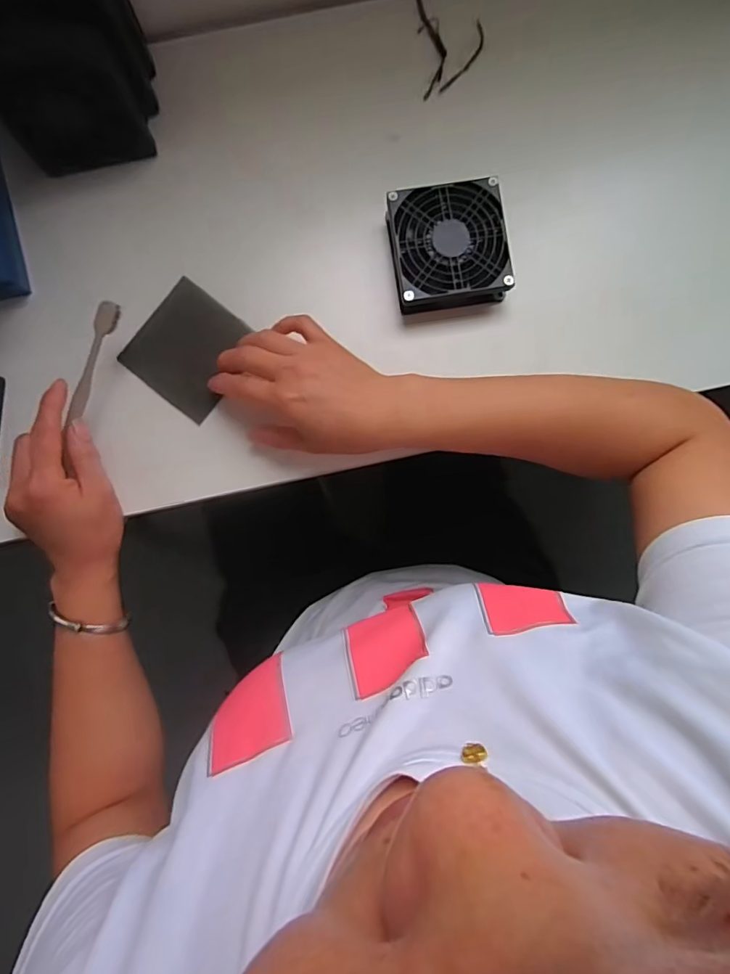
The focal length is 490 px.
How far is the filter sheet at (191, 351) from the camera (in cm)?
42.5
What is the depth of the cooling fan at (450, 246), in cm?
41.8
